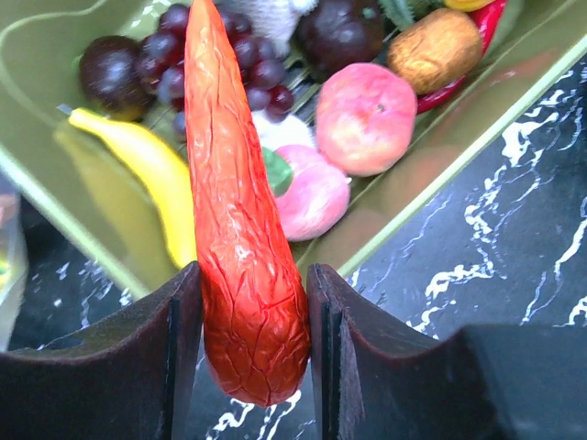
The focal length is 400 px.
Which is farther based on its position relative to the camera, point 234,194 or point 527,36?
point 527,36

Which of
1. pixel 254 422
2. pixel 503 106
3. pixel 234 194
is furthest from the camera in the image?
pixel 254 422

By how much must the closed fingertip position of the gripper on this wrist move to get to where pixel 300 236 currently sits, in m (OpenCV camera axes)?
(0.018, -0.007, 0.132)

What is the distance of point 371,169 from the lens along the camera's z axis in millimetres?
285

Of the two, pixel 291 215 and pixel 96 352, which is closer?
pixel 96 352

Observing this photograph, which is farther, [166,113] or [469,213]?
[469,213]

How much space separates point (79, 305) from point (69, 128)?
0.630 ft

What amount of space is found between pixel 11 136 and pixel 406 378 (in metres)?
0.260

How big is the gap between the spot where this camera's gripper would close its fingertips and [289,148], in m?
0.149

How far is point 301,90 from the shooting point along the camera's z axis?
33.5 centimetres

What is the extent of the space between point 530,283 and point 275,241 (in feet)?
1.114

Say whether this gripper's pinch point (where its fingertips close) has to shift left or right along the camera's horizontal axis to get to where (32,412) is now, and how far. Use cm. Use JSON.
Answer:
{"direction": "left", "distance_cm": 1.7}

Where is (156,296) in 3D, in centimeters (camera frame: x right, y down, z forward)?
(-3.6, 2.0, 10.3)

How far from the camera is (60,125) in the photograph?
28.8 cm

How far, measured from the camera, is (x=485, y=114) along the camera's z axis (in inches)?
8.89

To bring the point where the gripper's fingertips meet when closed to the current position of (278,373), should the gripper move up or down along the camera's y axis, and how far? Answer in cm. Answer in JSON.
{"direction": "down", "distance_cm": 3.1}

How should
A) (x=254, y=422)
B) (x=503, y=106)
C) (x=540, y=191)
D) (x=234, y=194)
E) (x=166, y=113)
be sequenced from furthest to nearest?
1. (x=254, y=422)
2. (x=540, y=191)
3. (x=166, y=113)
4. (x=503, y=106)
5. (x=234, y=194)

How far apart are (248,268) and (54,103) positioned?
0.823ft

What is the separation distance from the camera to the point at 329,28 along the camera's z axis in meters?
0.285

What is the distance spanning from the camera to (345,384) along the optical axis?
0.260 ft

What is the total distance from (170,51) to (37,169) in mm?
111

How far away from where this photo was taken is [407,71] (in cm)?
29.8

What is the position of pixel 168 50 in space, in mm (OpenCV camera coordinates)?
(-82, -111, 258)

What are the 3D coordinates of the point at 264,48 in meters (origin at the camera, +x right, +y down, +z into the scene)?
(-0.020, -0.118, 0.272)

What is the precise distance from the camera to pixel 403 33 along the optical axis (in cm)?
30.5

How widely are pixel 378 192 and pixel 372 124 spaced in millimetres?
47

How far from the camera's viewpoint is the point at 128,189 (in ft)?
0.970
